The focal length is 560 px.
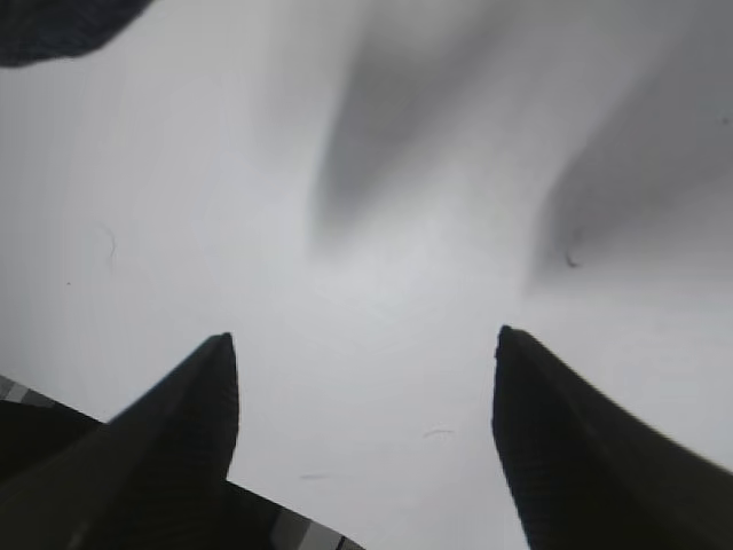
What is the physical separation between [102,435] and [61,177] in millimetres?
128

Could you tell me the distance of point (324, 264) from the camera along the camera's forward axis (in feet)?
0.559

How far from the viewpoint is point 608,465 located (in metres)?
0.072

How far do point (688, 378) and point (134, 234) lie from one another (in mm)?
172

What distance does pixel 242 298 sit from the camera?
185 mm

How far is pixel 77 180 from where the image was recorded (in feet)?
0.591

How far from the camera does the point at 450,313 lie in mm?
166

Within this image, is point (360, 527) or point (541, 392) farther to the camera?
point (360, 527)

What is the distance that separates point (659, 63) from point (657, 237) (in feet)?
0.138

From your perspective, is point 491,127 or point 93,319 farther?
point 93,319

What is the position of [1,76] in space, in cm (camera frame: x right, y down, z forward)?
(-11.0, -5.4, 17.0)

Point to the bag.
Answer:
(57, 23)

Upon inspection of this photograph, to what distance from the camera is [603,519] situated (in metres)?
0.072

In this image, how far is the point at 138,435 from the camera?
0.080m

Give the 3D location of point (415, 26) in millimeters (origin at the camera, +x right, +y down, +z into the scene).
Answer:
(11, -54, 133)

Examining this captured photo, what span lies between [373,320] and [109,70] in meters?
0.105

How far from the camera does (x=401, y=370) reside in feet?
0.594

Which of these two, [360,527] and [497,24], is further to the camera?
[360,527]
